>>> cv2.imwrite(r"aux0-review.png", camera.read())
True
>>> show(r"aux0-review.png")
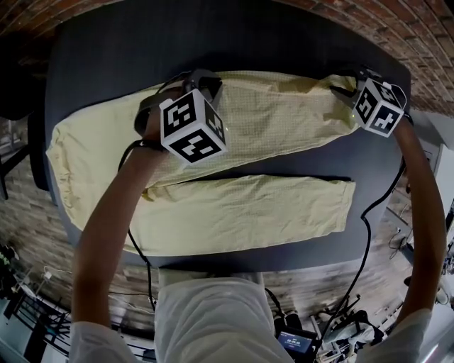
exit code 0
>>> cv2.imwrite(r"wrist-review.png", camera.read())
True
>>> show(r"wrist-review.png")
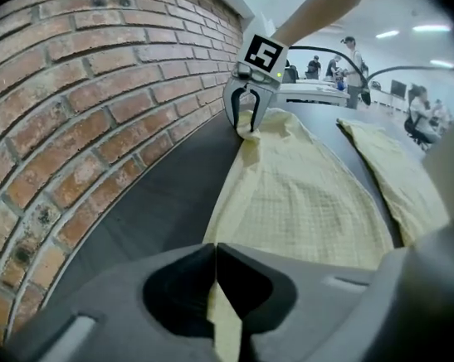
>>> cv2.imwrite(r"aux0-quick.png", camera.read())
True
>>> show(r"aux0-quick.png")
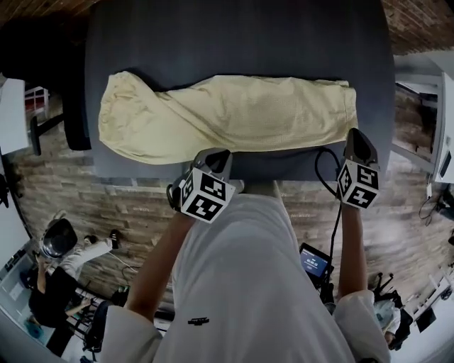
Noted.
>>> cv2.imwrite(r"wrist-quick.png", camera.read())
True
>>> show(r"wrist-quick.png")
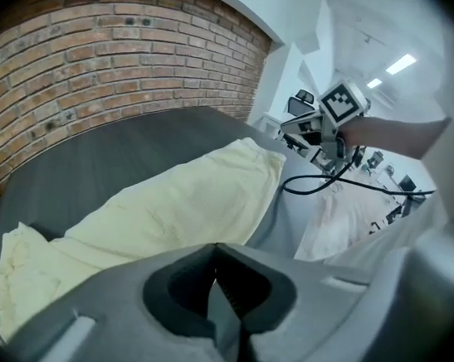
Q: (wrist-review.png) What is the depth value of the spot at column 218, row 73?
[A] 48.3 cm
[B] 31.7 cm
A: A
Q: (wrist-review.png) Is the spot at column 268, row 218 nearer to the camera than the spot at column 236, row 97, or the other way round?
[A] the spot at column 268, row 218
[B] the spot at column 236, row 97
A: A
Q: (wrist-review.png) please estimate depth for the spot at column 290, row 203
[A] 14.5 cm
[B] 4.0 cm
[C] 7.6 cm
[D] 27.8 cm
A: A
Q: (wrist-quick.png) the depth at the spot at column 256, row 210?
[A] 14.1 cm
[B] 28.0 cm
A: B
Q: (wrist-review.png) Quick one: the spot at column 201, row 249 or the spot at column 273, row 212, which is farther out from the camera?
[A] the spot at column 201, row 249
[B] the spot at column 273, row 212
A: B
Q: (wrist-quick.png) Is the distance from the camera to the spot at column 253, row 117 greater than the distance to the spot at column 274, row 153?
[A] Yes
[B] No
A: A
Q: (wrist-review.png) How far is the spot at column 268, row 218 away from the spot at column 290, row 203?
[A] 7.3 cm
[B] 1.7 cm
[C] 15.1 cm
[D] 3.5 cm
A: D
